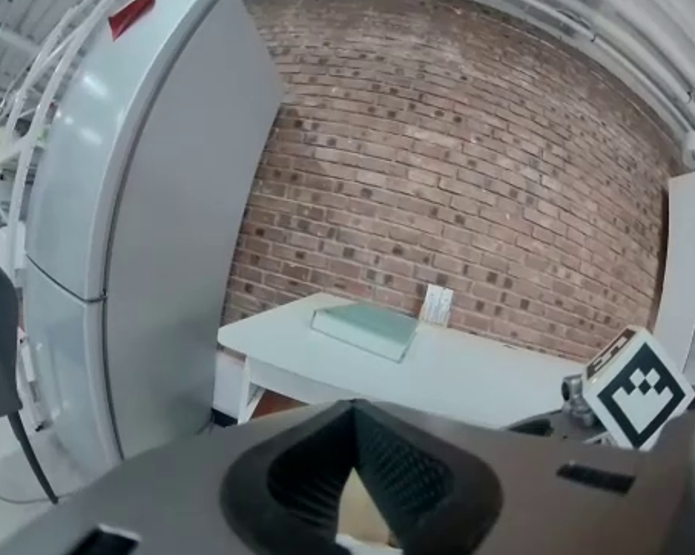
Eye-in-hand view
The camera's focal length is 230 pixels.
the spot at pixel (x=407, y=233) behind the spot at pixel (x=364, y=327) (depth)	455 mm.
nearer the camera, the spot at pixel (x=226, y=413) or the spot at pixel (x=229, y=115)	The spot at pixel (x=229, y=115).
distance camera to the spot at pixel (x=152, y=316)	483 mm.
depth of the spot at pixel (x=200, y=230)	596 mm.
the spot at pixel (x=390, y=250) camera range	822 mm.
